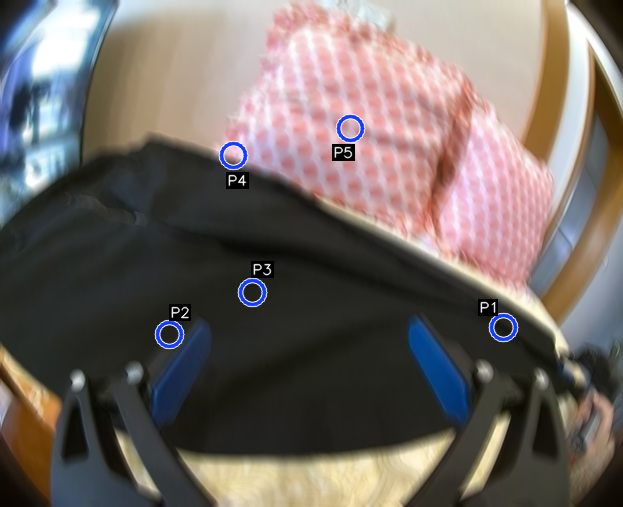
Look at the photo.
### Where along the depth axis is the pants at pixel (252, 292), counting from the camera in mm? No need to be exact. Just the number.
189

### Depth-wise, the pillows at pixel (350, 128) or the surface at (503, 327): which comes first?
surface at (503, 327)

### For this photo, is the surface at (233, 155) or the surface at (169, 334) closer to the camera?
surface at (169, 334)

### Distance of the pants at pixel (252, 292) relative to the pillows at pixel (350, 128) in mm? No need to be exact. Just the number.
365

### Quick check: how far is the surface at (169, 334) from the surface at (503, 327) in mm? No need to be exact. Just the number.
401

